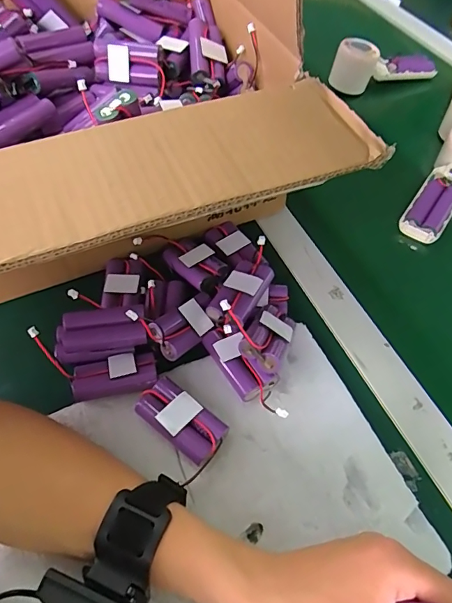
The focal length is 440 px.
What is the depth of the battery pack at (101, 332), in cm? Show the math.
Edge pixels: (55, 347), (147, 336)
Real span ≈ 7.7 cm
Span in the image = √((147 − 55)² + (347 − 336)²) = 93 px
Distance from the camera = focal length × real span / span in the image = 440 × 7.7 / 93 = 36.4 cm
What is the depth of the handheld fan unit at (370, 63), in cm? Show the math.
Edge pixels: (336, 50), (434, 76)
Real span ≈ 14.7 cm
Span in the image = √((434 − 336)² + (76 − 50)²) = 101 px
Distance from the camera = focal length × real span / span in the image = 440 × 14.7 / 101 = 64.0 cm
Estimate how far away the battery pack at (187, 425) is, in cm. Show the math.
Edge pixels: (140, 396), (210, 460)
Real span ≈ 7.1 cm
Span in the image = √((210 − 140)² + (460 − 396)²) = 95 px
Distance from the camera = focal length × real span / span in the image = 440 × 7.1 / 95 = 32.9 cm
